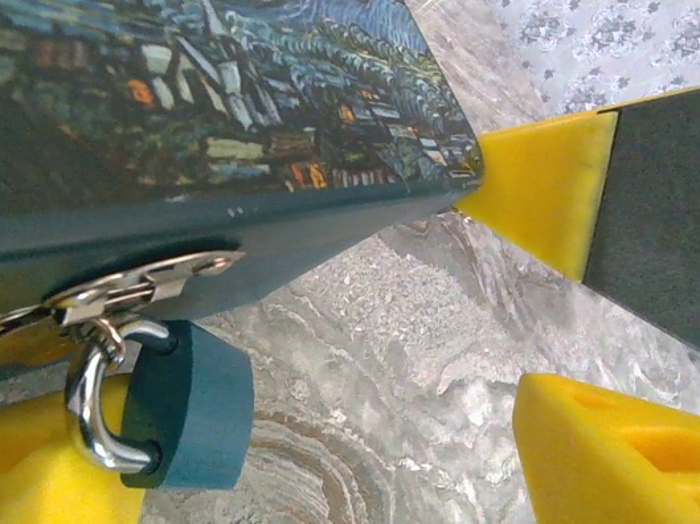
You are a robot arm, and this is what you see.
What is the fingertip distance to the padlock near 187,418?
A) 2.8cm
B) 1.3cm
Answer:
A
